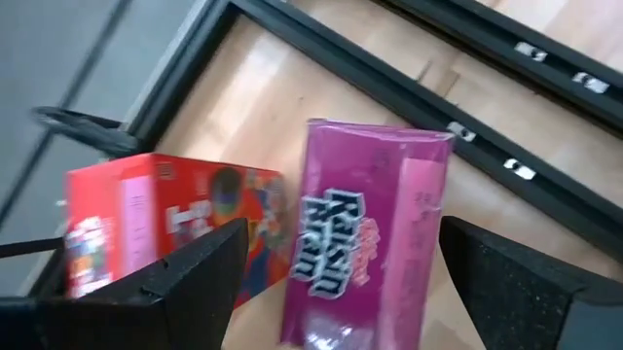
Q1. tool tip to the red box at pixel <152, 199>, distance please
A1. 7.0 cm.

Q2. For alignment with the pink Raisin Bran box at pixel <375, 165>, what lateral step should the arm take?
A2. Right 0.8 cm.

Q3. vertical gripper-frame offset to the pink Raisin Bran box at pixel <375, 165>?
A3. Up 2.3 cm.

